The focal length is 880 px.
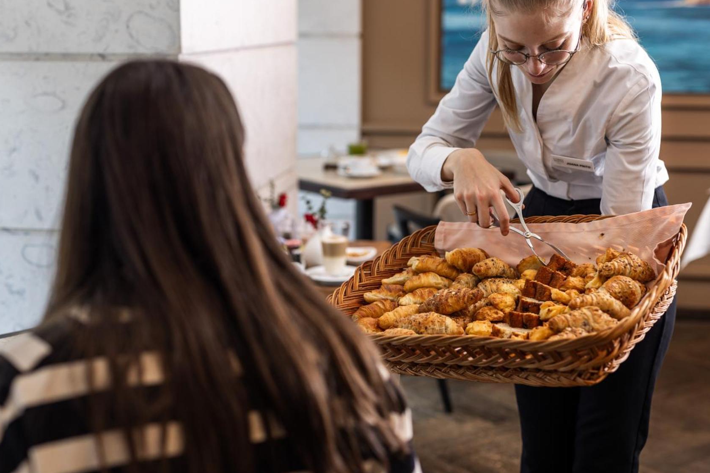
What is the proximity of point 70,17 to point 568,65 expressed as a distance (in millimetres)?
1455

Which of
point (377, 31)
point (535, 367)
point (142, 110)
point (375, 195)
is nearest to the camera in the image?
point (142, 110)

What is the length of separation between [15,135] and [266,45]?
1.21 metres

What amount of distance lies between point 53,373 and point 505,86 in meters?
1.24

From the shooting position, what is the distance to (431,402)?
3.76 meters

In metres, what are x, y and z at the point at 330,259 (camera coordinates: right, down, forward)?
(-0.07, 0.07, 2.66)

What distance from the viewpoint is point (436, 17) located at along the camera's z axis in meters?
5.26

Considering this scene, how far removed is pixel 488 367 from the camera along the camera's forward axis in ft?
4.38

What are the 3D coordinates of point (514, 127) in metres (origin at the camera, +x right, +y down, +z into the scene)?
(0.33, -0.23, 1.83)

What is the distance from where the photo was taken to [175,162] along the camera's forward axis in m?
0.83

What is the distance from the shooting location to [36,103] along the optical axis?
253 centimetres

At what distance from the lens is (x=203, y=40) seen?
8.65 feet

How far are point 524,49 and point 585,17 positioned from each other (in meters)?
0.15

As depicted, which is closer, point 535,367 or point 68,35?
point 535,367

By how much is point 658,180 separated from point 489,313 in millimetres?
577

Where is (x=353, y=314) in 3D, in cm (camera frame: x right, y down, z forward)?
(0, 14, 161)

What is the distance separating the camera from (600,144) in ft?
5.61

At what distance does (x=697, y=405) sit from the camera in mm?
3747

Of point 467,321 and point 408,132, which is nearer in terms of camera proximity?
point 467,321

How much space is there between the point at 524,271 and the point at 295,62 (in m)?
2.50

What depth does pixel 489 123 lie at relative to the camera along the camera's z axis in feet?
17.2

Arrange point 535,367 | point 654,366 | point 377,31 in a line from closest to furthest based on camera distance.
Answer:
point 535,367 → point 654,366 → point 377,31

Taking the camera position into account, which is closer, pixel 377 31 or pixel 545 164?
pixel 545 164
